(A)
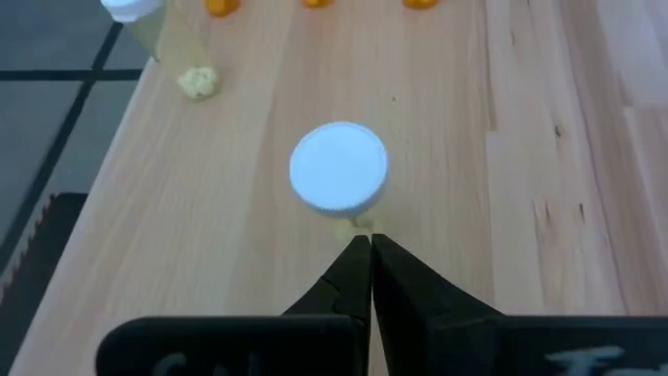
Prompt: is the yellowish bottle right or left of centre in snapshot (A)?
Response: Left.

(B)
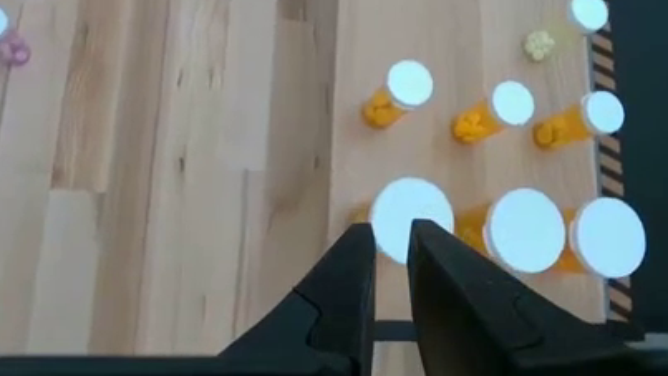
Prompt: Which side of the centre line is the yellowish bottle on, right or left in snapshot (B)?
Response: Right.

